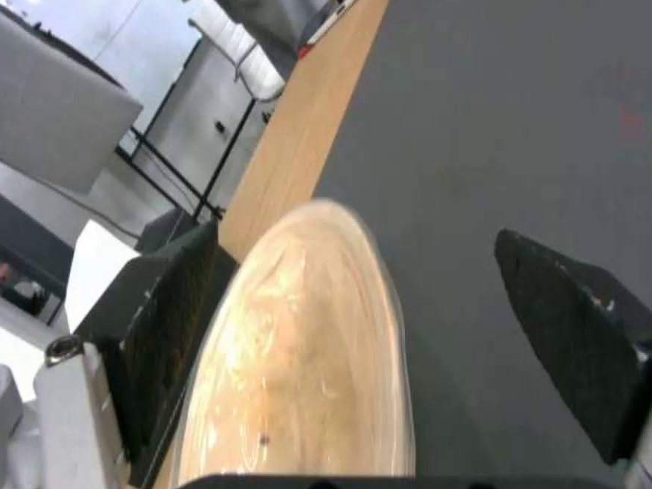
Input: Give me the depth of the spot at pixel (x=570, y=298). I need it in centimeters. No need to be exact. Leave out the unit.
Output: 9
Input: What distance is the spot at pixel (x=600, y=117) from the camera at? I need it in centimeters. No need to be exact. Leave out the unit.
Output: 20
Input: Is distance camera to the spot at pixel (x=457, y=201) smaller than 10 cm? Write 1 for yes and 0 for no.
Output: 0
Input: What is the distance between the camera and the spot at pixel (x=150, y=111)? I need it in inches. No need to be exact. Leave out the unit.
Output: 98
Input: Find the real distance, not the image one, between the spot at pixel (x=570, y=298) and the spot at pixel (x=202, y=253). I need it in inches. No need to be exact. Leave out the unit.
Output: 4
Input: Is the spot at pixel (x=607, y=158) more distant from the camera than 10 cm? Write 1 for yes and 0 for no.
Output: 1
